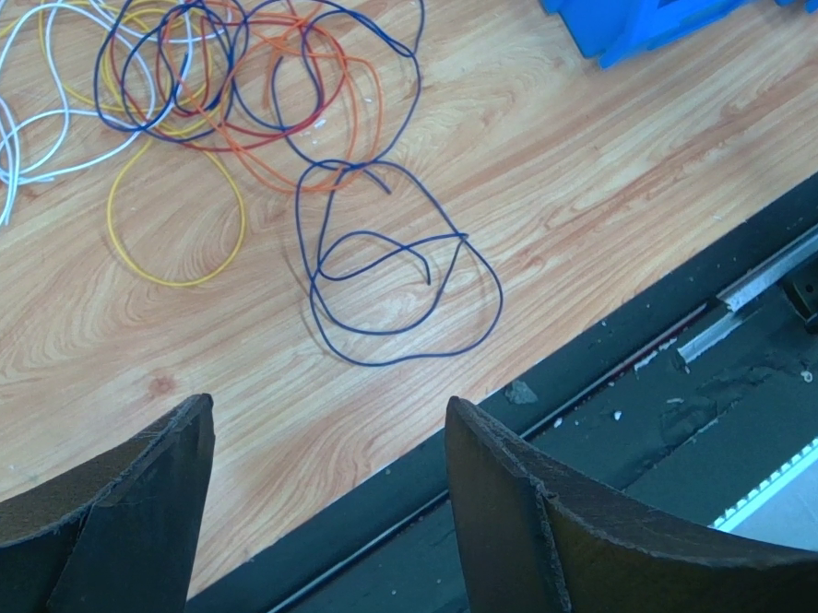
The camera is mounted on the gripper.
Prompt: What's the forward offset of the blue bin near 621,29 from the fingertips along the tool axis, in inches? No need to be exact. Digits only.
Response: 13

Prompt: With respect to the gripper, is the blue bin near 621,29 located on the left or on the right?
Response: right

